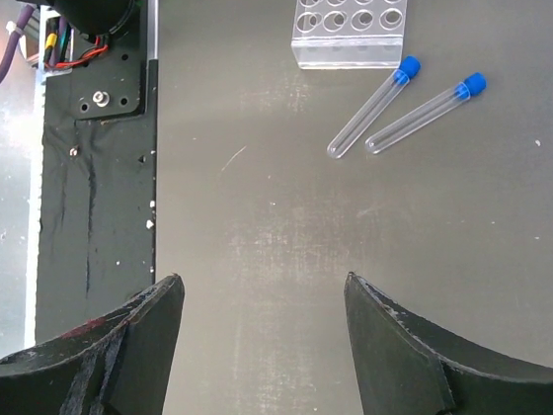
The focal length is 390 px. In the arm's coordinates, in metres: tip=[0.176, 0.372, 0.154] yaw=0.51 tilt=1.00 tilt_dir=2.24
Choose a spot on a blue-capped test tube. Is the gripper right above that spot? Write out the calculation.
Blue-capped test tube: pixel (408, 69)
Going straight down, the gripper lands at: (310, 281)
Error right in the picture ≈ 0.072 m
Error up in the picture ≈ 0.148 m
Picture right, in the arm's axes = (cos(yaw), sin(yaw)) = (cos(0.51), sin(0.51)) = (0.873, 0.488)
Picture up, in the arm's axes = (-sin(yaw), cos(yaw)) = (-0.488, 0.873)
Move = error right * picture right + error up * picture up = 0.072 * (0.873, 0.488) + 0.148 * (-0.488, 0.873) = (-0.009, 0.164) m
New position = tip + move = (0.176, 0.372) + (-0.009, 0.164) = (0.167, 0.536) m
Length of the move = sqrt((-0.009)^2 + 0.164^2) = 0.164 m
Lined up (within 0.02 m)? 0.164 >= 0.02, so no
